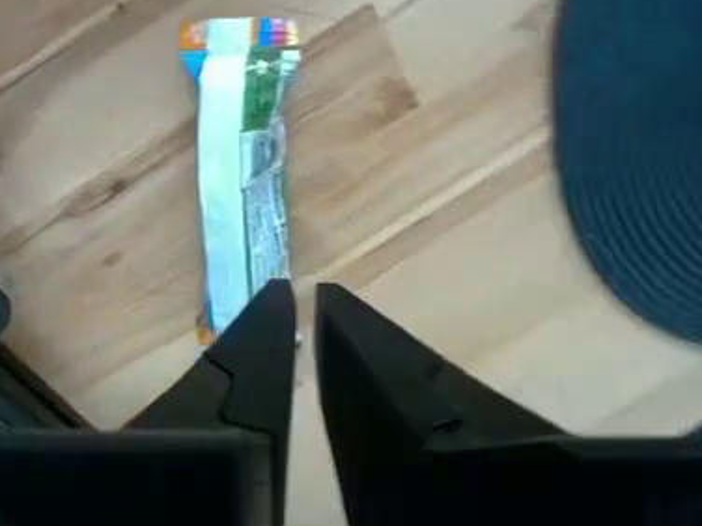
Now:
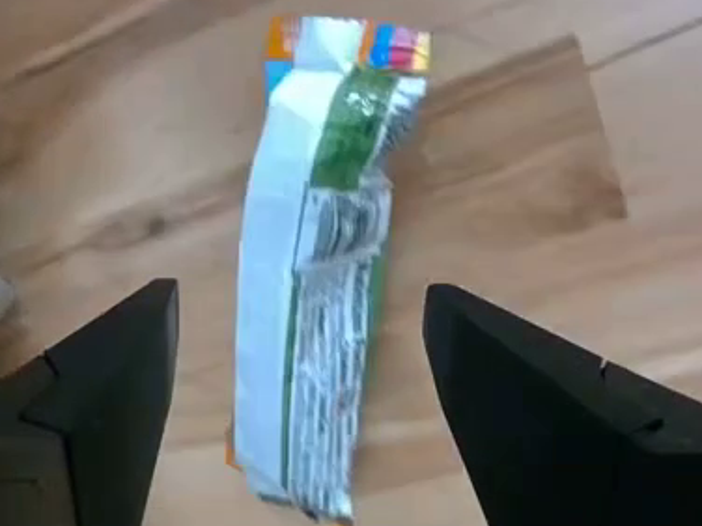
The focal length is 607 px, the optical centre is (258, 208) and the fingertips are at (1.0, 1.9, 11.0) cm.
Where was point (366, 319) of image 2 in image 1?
[283, 210]
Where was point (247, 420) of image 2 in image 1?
[220, 300]
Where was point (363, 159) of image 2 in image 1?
[271, 107]
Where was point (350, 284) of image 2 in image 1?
[270, 189]
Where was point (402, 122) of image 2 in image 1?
[291, 79]
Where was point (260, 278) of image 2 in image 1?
[219, 200]
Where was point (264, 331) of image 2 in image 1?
[226, 234]
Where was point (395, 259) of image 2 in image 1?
[289, 165]
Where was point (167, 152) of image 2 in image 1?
[116, 131]
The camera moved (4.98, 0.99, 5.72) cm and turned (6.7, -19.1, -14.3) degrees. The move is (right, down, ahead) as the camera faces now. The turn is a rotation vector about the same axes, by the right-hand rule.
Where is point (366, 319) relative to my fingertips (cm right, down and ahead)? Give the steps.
Same point in image 1: (283, 210)
Lens distortion: small
Without the rotation = (283, 210) rotated by (-6.7, 19.1, 14.3) degrees = (485, 317)
Parallax in x = 485 - 366 = 119 px
Pixels from centre = 485 - 258 = 227 px
Depth = (focal length · move right - pixels from centre · move ahead) / parallax = (607 · 4.98 - 227 · 5.72) / 119 = (3022.86 - 1298.44) / 119 = 1724.42 / 119 = 14.5 cm
Right of the camera = (x - centre x) · depth / focal length = (366 - 258) · 14.5 / 607 = 2.6 cm
Down from the camera = (y - centre y) · depth / focal length = (319 - 208) · 14.5 / 607 = 2.7 cm
From the fingertips = (right, down, depth) - fingertips = (2.6, 2.7, 14.5) - (1.0, 1.9, 11.0) = (1.6, 0.8, 3.5) cm
Would the fingertips close on that exact spot? no
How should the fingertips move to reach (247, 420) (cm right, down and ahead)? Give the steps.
Same point in image 1: (220, 300)
Lens distortion: small
Without the rotation = (220, 300) rotated by (-6.7, 19.1, 14.3) degrees = (394, 391)
Parallax in x = 394 - 247 = 147 px
Pixels from centre = 394 - 258 = 136 px
Depth = (focal length · move right - pixels from centre · move ahead) / parallax = (607 · 4.98 - 136 · 5.72) / 147 = (3022.86 - 777.92) / 147 = 2244.94 / 147 = 15.3 cm
Right of the camera = (x - centre x) · depth / focal length = (247 - 258) · 15.3 / 607 = -0.3 cm
Down from the camera = (y - centre y) · depth / focal length = (420 - 208) · 15.3 / 607 = 5.3 cm
From the fingertips = (right, down, depth) - fingertips = (-0.3, 5.3, 15.3) - (1.0, 1.9, 11.0) = (-1.3, 3.4, 4.3) cm
Would the fingertips close on that exact spot? no
